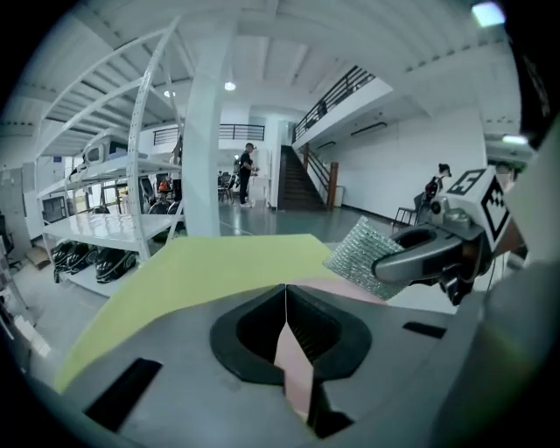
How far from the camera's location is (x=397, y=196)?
2.619 m

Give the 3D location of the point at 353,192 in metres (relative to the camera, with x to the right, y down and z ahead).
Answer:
(2.237, -0.931, 3.861)

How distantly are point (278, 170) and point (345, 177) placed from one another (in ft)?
8.208

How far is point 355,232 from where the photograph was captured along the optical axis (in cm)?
13.5

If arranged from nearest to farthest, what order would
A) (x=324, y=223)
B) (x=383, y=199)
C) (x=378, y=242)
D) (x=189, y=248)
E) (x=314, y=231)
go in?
(x=378, y=242) → (x=189, y=248) → (x=314, y=231) → (x=324, y=223) → (x=383, y=199)

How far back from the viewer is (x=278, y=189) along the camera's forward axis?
10.160ft

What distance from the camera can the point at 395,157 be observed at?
251.9 cm

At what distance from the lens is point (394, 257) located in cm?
11.6

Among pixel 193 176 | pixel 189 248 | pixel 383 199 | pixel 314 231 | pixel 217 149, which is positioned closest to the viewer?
pixel 189 248

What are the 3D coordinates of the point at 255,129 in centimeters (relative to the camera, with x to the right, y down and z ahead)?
(-107.0, -361.6, 444.1)

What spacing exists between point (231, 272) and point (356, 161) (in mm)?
4565

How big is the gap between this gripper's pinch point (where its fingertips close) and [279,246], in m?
0.391

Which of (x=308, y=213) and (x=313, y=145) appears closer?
(x=308, y=213)

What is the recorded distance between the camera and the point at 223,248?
17.57 inches

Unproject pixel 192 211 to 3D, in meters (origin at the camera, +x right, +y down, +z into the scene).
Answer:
(-0.705, -0.084, 0.908)

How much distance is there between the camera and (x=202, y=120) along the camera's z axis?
0.734 metres

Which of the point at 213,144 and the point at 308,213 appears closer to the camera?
the point at 213,144

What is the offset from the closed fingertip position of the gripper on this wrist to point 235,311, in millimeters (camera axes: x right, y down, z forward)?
(-34, -5, -48)

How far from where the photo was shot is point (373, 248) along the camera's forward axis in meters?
0.133

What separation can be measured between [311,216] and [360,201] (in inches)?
76.47

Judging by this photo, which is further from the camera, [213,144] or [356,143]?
[356,143]

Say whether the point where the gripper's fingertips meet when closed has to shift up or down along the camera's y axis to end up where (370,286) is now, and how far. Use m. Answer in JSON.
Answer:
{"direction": "down", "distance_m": 0.033}

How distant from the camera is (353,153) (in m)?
3.648

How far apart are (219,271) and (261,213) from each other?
2494mm

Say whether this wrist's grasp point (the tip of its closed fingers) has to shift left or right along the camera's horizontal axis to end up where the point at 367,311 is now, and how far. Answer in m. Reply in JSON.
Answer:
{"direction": "right", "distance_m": 0.037}

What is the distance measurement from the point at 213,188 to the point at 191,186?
174 mm

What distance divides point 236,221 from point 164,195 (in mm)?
3013
